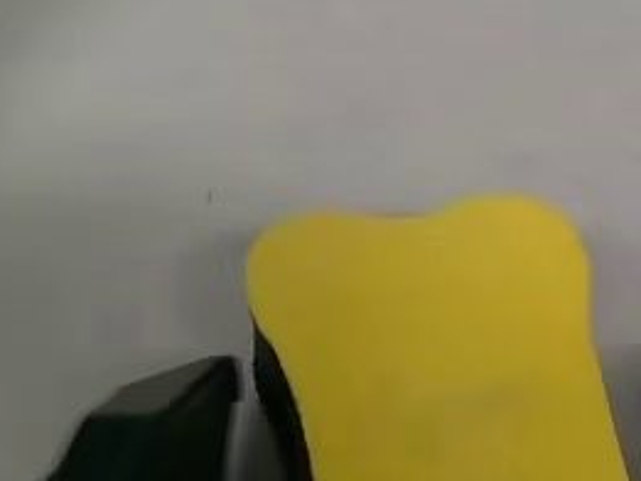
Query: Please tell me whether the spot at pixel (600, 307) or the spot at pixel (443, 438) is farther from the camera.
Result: spot at pixel (600, 307)
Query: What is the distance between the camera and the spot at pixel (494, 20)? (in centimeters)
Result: 13.4
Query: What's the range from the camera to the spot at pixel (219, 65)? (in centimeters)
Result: 12.7
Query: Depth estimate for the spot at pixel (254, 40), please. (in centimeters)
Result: 12.9
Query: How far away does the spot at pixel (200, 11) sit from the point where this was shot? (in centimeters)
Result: 13.0
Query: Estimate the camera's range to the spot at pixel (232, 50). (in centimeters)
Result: 12.8
